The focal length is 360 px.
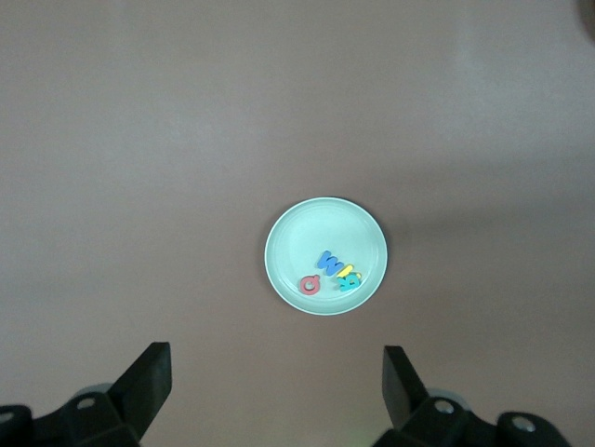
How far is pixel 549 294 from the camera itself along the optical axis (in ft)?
2.045

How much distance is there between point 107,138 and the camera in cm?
57.7

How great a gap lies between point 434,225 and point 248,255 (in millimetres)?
316

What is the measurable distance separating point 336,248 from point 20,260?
1.783 feet

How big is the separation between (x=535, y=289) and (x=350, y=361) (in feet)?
1.140

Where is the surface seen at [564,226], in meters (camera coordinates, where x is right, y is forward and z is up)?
(0.445, 0.600, 0.001)

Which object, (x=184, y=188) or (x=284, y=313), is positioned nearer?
(x=184, y=188)

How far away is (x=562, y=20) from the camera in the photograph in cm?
53.8

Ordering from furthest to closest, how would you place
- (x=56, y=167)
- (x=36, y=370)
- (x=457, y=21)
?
(x=36, y=370) > (x=56, y=167) > (x=457, y=21)

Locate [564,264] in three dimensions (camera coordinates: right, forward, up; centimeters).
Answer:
(45.4, 61.3, -6.3)

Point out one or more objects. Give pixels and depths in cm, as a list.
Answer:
- green plate (297, 242): 60.6 cm

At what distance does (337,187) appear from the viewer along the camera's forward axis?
590 mm

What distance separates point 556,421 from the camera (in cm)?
67.0

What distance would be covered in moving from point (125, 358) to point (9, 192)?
34.4 centimetres

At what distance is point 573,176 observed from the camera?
58.4 centimetres

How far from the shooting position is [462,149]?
57.7 centimetres

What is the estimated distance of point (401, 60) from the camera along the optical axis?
1.809ft

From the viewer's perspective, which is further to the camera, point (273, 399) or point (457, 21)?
point (273, 399)
